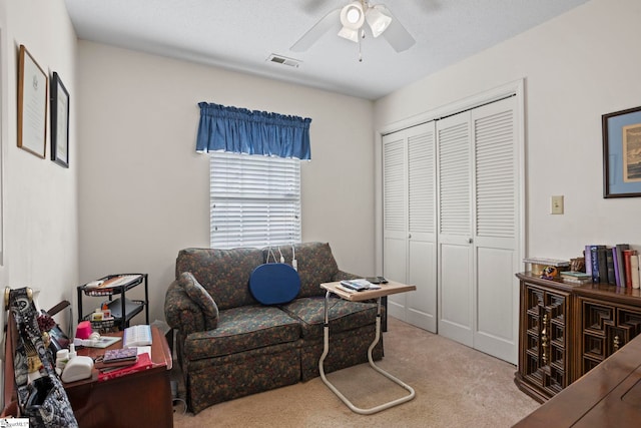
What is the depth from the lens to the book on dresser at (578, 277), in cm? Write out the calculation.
Opposite edges: (560, 275), (591, 279)
Actual span across the line of sight ≈ 19.9 cm
Apparent span = √((591 - 560)² + (279 - 275)²) = 31 px
Focal length ≈ 330 px
Distance from the camera = focal length × actual span / apparent span = 330 × 19.9 / 31 = 211.8 cm
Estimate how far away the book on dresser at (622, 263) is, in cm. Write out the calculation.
Opposite edges: (622, 244), (622, 286)
Actual span across the line of sight ≈ 25.6 cm
Apparent span = 286 - 244 = 42 px
Distance from the camera = focal length × actual span / apparent span = 330 × 25.6 / 42 = 201.1 cm
